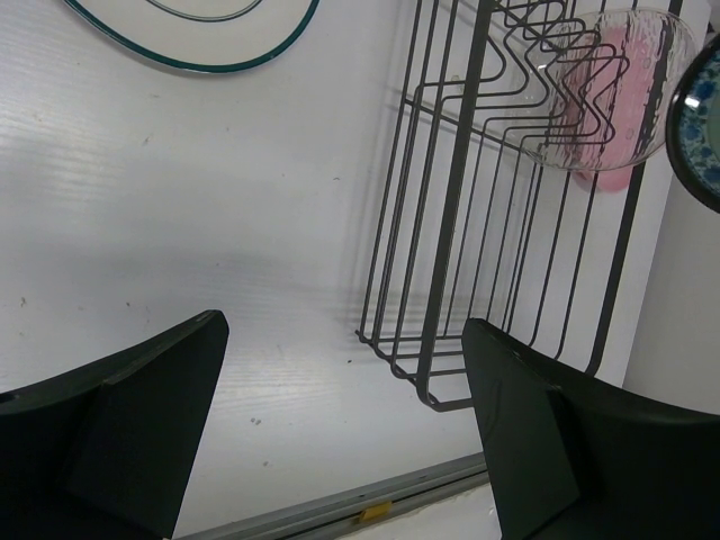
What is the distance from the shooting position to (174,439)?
0.369 ft

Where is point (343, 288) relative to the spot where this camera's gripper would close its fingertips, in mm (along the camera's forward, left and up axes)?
(213, 7, 5)

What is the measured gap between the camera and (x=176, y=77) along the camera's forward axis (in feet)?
0.847

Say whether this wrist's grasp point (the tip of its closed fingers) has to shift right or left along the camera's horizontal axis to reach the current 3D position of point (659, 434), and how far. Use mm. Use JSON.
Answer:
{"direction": "right", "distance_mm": 42}

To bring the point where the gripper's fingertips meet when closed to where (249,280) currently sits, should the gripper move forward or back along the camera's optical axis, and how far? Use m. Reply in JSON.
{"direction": "forward", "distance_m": 0.161}

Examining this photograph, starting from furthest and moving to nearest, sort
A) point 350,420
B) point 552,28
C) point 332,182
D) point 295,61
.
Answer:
point 552,28, point 350,420, point 332,182, point 295,61

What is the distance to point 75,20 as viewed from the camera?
0.740 feet

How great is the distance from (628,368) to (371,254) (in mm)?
706

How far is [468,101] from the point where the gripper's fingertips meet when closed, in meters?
0.170

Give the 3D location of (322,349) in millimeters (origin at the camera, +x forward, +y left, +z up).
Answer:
(361, 31, -61)

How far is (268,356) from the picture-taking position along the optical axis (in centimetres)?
33.2

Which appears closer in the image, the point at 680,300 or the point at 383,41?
the point at 383,41

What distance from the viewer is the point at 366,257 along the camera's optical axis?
371 mm

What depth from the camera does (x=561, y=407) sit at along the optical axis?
78 mm

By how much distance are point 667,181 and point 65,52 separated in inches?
33.23

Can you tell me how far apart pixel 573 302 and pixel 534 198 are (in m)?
0.190

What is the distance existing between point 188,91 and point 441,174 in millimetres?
227

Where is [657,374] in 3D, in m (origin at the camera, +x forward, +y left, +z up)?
(0.798, -0.543, -0.183)

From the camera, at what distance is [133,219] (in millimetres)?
259

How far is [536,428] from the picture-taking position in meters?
0.088

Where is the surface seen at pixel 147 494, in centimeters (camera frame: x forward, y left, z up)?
(9.8, 4.8, -5.0)

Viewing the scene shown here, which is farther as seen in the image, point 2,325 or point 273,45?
point 273,45

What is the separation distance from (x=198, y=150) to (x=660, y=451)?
0.913 ft

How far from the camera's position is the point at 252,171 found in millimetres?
297

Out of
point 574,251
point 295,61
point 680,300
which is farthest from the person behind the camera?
point 680,300

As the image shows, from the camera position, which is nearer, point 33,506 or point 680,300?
point 33,506

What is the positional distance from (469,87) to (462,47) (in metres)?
0.173
